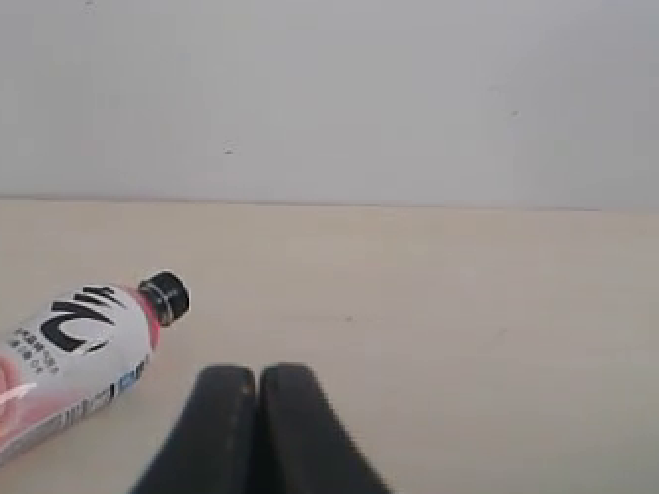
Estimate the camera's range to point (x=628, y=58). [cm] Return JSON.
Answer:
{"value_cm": 68.2}
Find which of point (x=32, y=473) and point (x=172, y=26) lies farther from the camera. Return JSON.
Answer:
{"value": "point (x=172, y=26)"}
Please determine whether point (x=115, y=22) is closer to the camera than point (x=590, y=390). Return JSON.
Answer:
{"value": false}
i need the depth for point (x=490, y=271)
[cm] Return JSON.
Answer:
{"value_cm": 68.8}
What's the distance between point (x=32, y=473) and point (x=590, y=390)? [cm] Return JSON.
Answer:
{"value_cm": 32.0}
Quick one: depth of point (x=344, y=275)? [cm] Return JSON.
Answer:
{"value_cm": 68.3}
